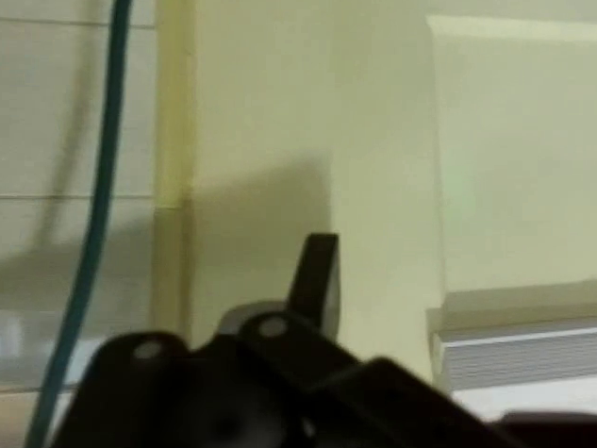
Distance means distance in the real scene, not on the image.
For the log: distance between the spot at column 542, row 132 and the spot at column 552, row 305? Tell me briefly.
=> ~0.107 metres
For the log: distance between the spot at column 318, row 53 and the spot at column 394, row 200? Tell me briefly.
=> ~0.098 metres
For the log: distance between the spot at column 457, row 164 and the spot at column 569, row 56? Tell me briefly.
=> ~0.108 metres
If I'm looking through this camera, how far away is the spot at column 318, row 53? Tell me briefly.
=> Somewhere near 0.405 metres.
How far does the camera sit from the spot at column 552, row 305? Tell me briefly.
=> Depth: 0.398 metres.
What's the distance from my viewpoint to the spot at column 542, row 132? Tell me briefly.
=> Roughly 0.415 metres from the viewpoint.
